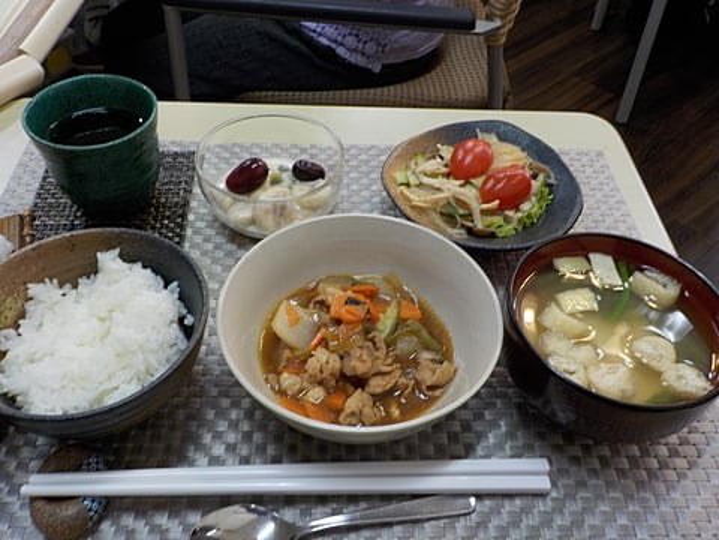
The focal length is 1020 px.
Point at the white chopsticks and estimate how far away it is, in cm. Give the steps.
Location: (303, 480)
Edges: (24, 485), (545, 476)
Size in pixels = √((545 − 24)² + (485 − 476)²) = 521 px
Real size ≈ 23.7 cm
Distance = focal length × real size / size in pixels = 1020 × 23.7 / 521 = 46.4 cm
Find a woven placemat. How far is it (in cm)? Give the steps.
Location: (147, 219)
Edges: (35, 216), (189, 195)
Size in pixels = √((189 − 35)² + (216 − 195)²) = 155 px
Real size ≈ 9.1 cm
Distance = focal length × real size / size in pixels = 1020 × 9.1 / 155 = 59.9 cm
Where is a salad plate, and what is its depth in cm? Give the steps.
Location: (505, 134)
Edges: (390, 155), (581, 206)
Size in pixels = √((581 − 390)² + (206 − 155)²) = 198 px
Real size ≈ 12.0 cm
Distance = focal length × real size / size in pixels = 1020 × 12.0 / 198 = 61.8 cm
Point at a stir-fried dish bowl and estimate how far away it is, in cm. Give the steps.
Location: (358, 326)
Edges: (217, 317), (502, 335)
Size in pixels = √((502 − 217)² + (335 − 317)²) = 286 px
Real size ≈ 14.5 cm
Distance = focal length × real size / size in pixels = 1020 × 14.5 / 286 = 51.7 cm
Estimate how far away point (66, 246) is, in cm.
51.2
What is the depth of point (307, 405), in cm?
48.8
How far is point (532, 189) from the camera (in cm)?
61.6
